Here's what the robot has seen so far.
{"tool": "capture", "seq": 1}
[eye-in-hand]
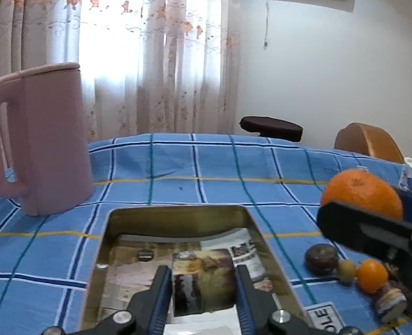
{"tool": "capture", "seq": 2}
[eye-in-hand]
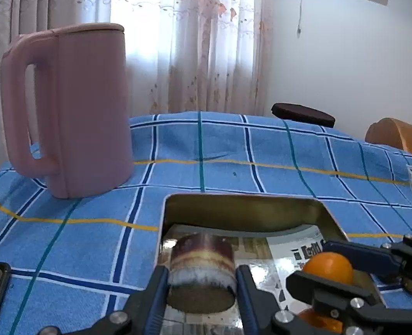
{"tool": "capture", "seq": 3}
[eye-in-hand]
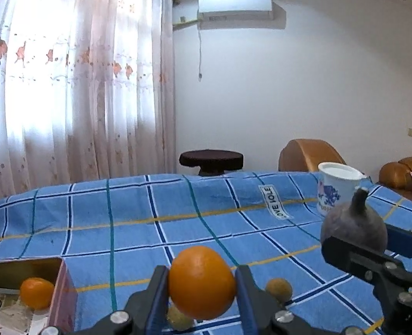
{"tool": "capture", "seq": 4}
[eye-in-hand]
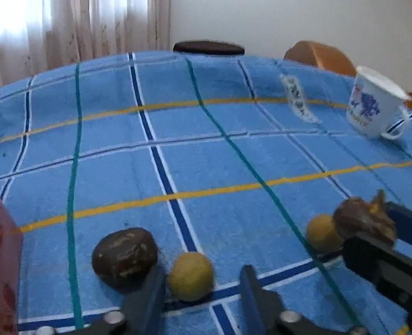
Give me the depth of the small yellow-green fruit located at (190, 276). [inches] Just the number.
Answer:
4.1
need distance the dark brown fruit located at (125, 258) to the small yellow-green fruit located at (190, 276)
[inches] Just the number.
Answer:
1.4
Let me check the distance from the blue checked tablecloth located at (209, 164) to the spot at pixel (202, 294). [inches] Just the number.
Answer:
4.8
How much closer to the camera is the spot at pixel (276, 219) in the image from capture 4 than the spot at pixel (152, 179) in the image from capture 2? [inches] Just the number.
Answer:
6.0
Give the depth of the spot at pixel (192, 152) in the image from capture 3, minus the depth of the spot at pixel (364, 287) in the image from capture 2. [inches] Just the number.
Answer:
87.1
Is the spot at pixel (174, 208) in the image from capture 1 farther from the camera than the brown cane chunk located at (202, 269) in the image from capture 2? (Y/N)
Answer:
Y
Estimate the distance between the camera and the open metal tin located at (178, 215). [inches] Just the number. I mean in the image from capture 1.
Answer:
9.8
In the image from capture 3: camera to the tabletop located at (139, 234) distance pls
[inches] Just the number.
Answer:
13.9
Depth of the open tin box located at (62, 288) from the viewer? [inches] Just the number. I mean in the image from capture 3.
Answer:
6.6
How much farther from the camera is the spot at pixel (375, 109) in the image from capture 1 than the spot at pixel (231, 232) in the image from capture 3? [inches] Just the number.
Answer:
65.7
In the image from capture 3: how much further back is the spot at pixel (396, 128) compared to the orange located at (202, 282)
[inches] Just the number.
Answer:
80.3
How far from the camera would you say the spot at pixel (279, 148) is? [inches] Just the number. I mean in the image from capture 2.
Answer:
15.2
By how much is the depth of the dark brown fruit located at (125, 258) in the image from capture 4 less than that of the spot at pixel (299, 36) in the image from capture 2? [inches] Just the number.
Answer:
79.3
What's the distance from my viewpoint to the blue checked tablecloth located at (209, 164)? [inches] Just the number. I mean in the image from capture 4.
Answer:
8.2
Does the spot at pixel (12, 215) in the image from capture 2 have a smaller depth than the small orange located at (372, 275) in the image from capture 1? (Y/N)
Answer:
N
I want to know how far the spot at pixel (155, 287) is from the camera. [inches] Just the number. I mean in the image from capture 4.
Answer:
3.6
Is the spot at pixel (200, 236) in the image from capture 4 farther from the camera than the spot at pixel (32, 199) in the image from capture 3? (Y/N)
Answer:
N
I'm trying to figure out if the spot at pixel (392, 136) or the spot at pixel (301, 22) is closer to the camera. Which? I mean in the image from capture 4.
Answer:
spot at pixel (392, 136)
